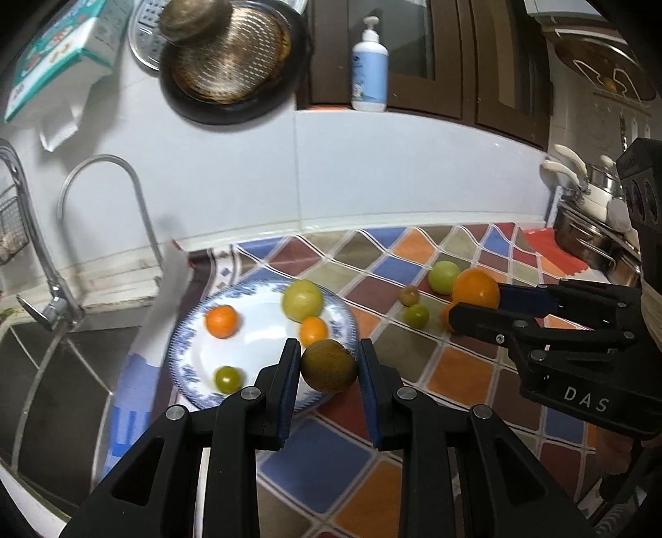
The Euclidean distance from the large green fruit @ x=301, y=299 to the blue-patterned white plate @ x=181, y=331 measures 16 cm.
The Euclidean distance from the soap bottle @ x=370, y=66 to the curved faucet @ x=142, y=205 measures 40 cm.
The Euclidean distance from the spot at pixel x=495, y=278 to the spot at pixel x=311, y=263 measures 33 cm.
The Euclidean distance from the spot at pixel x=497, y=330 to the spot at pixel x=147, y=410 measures 33 cm.
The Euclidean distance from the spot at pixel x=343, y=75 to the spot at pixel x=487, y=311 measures 46 cm.
